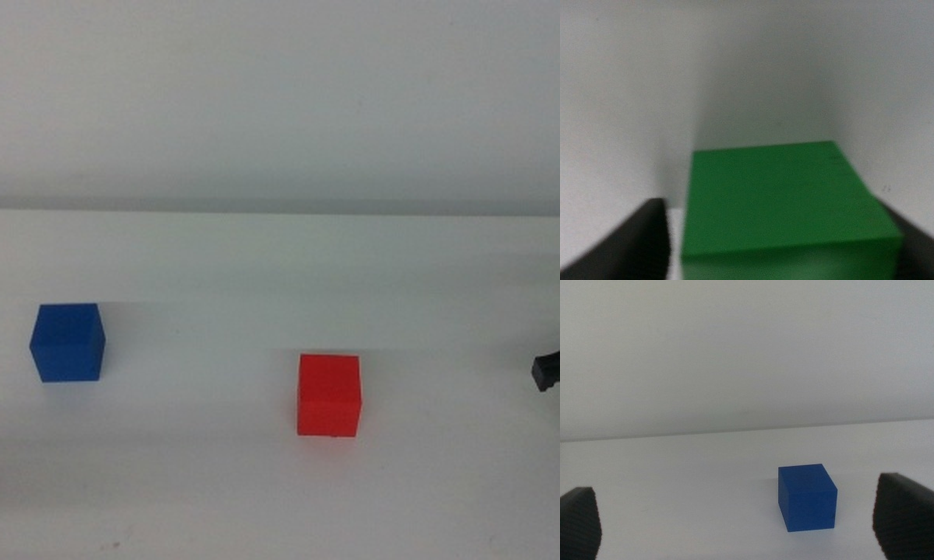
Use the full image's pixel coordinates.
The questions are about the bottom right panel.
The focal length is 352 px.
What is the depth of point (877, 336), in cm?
58.5
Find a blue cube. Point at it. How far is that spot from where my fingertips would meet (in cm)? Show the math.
Where the fingertips would meet: pixel (736, 506), depth ~ 11.9 cm
Blue cube: pixel (808, 498), depth ~ 35.6 cm
Forward = object depth - fingertip depth = 35.6 - 11.9 = 23.7 cm
Right of the fingertips ~ 7.9 cm
Down from the fingertips ~ 4.9 cm
Distance = sqrt(forward**2 + right**2 + down**2) = sqrt(23.7**2 + 7.9**2 + 4.9**2) = 25.5 cm
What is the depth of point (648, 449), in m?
0.556
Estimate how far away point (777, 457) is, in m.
0.513
